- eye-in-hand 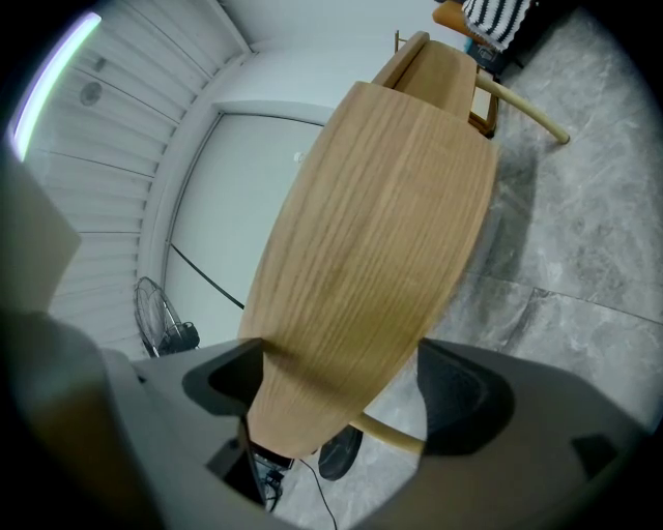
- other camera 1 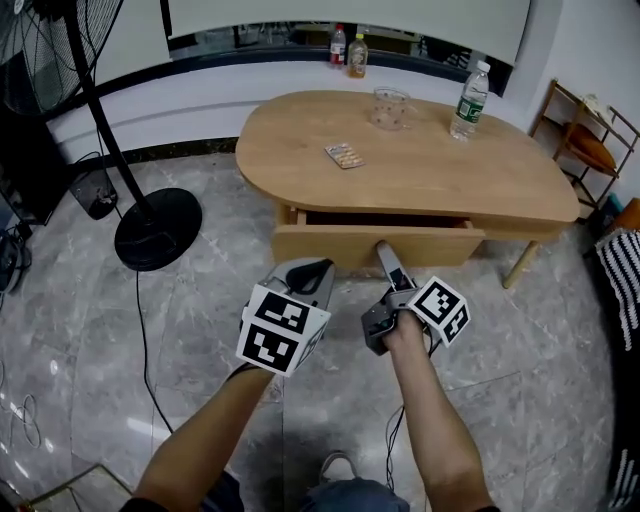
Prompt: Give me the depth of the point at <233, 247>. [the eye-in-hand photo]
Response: 4.2 ft

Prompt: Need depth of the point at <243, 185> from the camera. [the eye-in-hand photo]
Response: 4.0 ft

